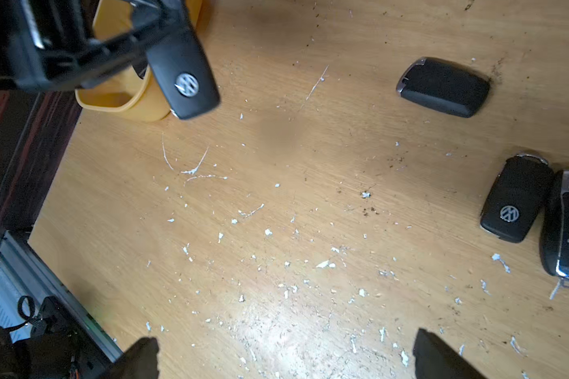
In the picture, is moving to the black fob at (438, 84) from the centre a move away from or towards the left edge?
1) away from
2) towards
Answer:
1) away from
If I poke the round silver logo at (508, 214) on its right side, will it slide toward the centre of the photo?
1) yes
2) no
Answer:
1) yes
